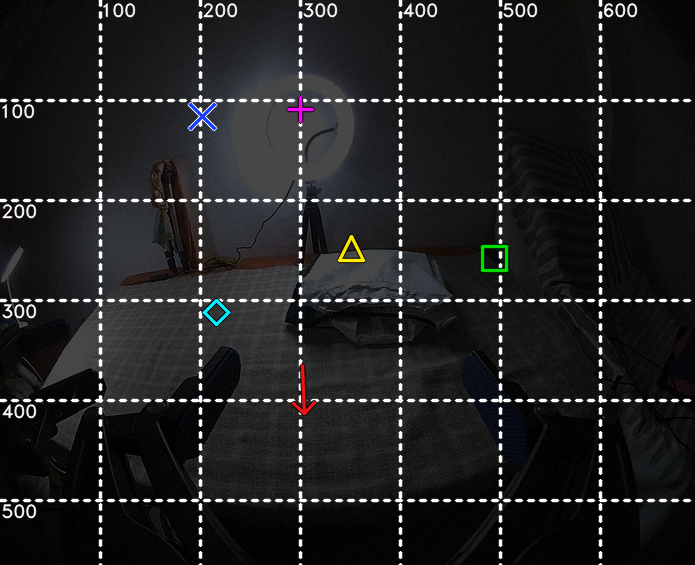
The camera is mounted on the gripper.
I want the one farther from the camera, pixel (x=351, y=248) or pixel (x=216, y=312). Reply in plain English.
Looking at pixel (x=351, y=248) and pixel (x=216, y=312), the one further back is pixel (x=351, y=248).
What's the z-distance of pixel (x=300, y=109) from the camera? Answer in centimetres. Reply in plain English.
Pixel (x=300, y=109) lies at roughly 56.0 centimeters from the camera.
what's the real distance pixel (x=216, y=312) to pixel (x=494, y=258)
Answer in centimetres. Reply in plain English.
Measured in 3D, the distance from pixel (x=216, y=312) to pixel (x=494, y=258) is 82.8 centimeters.
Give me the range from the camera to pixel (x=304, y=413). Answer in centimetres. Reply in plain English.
From where the picture was taken, pixel (x=304, y=413) is about 32.5 centimeters away.
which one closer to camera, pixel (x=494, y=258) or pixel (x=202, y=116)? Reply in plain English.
Between pixel (x=494, y=258) and pixel (x=202, y=116), the lens is nearest to pixel (x=202, y=116).
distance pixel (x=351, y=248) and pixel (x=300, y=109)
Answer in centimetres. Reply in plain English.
Pixel (x=351, y=248) and pixel (x=300, y=109) sit about 41.8 centimeters from each other.
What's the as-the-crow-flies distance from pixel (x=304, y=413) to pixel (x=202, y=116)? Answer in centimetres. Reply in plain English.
The distance from pixel (x=304, y=413) to pixel (x=202, y=116) is 72.6 centimeters.
